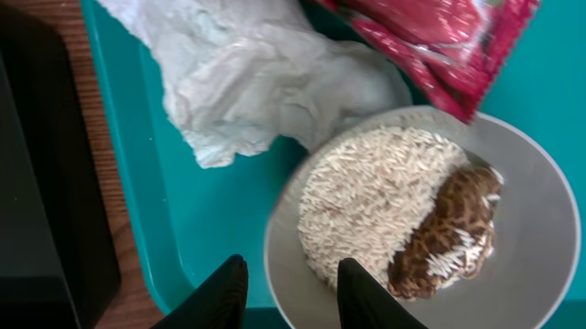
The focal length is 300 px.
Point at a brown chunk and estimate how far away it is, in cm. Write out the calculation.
Position in the image: (448, 232)
Edge pixels: (412, 298), (497, 173)
Size in pixels = √((497 - 412)² + (298 - 173)²) = 151 px
True size ≈ 6.9 cm
Depth = focal length · true size / size in pixels = 300 · 6.9 / 151 = 13.7 cm
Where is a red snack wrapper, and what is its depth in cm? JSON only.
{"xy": [430, 37], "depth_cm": 9.7}
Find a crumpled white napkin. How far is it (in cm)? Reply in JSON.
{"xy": [256, 82], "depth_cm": 13.0}
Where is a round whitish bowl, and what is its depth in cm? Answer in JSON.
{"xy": [549, 191], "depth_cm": 11.7}
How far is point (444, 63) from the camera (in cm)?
9.8
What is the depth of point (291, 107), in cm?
13.8
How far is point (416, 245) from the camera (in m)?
0.134
